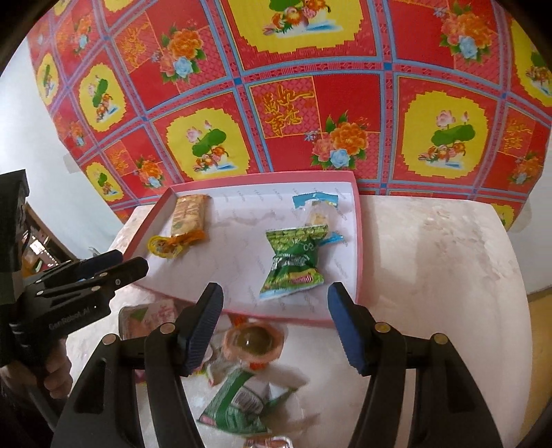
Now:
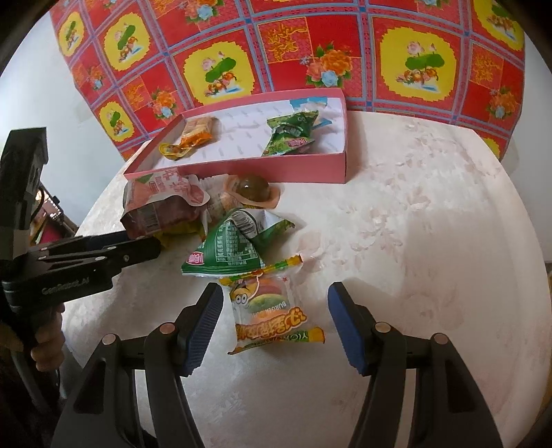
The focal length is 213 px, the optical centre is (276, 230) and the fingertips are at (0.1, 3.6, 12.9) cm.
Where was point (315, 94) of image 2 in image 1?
[322, 178]
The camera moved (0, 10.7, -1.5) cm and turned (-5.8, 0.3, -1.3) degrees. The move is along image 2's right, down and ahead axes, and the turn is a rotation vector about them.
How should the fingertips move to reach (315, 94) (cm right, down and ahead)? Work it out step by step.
In image 1: (322, 178)
Lens distortion: too large to triangulate
Depth by eye ~ 25.4 cm
Right of the camera ~ 5.6 cm
Down from the camera ~ -19.5 cm
Offset = (right, down, depth) - fingertips = (5.6, -19.5, 25.4) - (0.1, 3.6, 12.9) = (5.5, -23.1, 12.5) cm
Between the fingers? no
